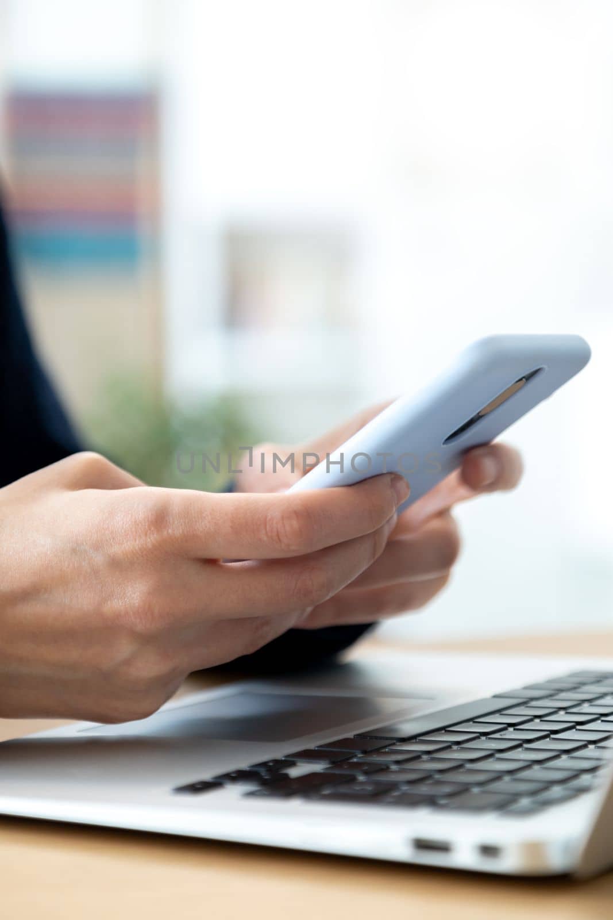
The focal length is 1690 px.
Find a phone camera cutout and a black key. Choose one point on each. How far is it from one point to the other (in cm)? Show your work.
Phone camera cutout: pixel (493, 404), depth ≈ 64.5 cm
Black key: pixel (438, 720), depth ≈ 62.2 cm
Difference in the image plane ≈ 11.9 cm
Depth difference = 64.5 - 62.2 = 2.3 cm
Straight-line distance = √(difference in the image plane² + depth difference²) = √(11.9² + 2.3²) = 12.1 cm
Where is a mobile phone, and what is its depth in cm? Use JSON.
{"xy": [455, 412], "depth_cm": 60.2}
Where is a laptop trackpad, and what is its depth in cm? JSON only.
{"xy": [259, 716], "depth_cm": 67.2}
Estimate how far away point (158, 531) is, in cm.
56.1
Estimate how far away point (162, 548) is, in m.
0.562
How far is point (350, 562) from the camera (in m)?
0.607
